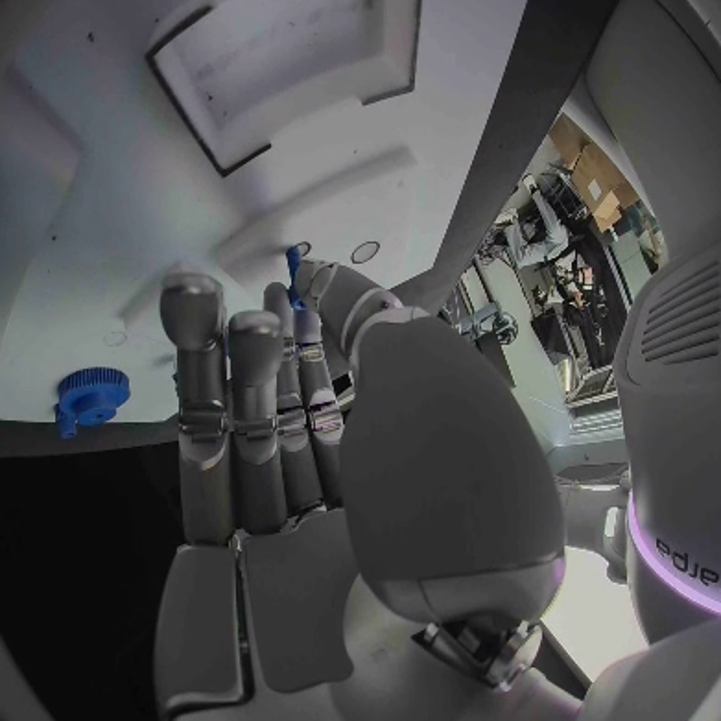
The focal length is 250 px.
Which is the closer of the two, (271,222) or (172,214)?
(172,214)

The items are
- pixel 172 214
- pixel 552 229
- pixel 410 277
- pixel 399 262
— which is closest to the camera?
pixel 172 214

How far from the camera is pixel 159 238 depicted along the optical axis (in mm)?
83

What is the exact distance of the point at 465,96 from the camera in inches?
3.47

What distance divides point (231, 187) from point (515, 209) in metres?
2.894

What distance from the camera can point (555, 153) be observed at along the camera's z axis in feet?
4.880

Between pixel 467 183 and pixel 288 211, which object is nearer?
pixel 288 211

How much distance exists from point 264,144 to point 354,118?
0.044m

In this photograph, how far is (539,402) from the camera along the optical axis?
2.866 meters

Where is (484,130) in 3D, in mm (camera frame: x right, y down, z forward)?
(74, -113, 115)

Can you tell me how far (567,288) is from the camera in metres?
2.027

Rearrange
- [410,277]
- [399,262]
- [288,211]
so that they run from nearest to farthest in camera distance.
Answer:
[288,211]
[399,262]
[410,277]

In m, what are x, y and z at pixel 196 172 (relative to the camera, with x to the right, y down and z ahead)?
(-0.062, -0.057, 0.072)

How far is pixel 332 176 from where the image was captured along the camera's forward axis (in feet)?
0.348

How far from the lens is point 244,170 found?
0.083 metres

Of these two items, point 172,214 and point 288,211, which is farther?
point 288,211

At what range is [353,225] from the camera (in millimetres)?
139

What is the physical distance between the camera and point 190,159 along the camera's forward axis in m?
0.066

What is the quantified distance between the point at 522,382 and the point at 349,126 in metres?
3.535

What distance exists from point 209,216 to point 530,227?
309.8cm

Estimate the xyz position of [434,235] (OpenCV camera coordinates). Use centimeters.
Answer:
(6.5, -9.0, 20.5)
